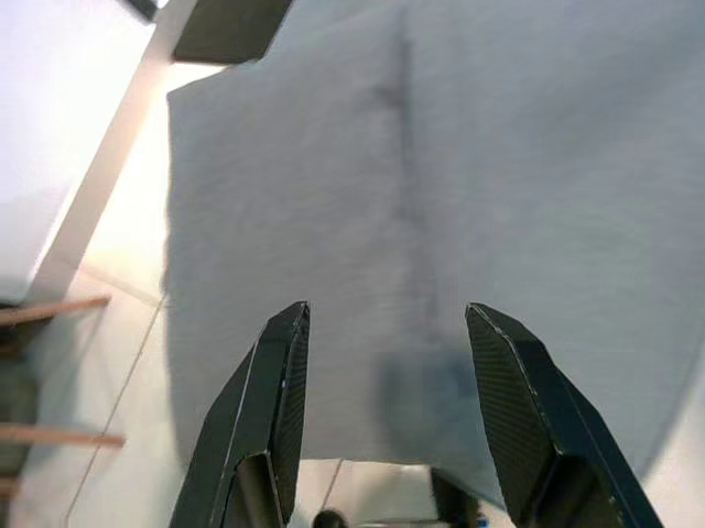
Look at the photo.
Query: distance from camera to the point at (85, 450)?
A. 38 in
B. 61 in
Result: A
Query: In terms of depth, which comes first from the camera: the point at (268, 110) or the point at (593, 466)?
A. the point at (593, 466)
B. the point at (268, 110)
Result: A
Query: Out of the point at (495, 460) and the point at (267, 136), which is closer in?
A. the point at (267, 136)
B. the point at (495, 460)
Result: B
